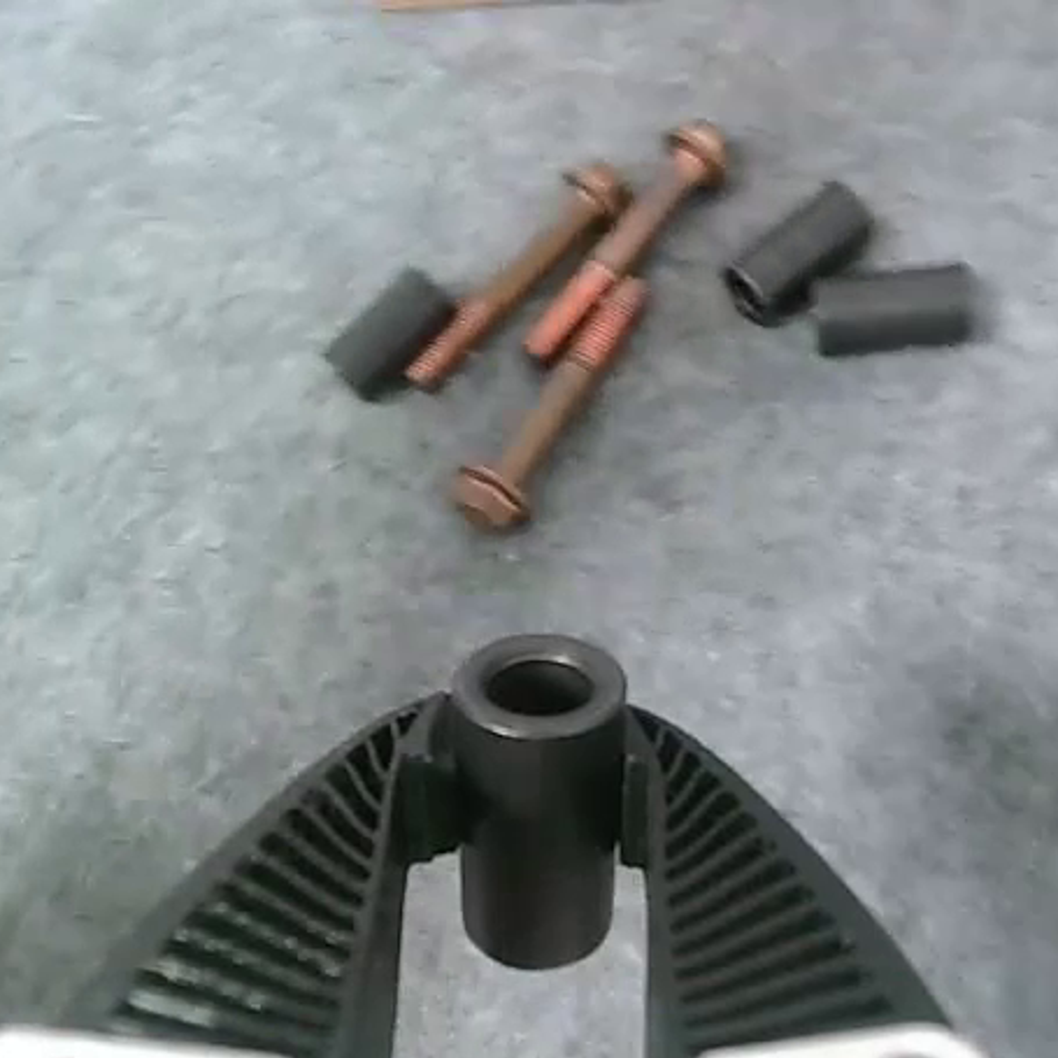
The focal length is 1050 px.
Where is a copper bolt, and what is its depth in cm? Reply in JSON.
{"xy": [601, 196], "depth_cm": 26.3}
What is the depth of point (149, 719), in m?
0.255
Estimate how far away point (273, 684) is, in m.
0.251
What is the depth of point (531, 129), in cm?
29.8
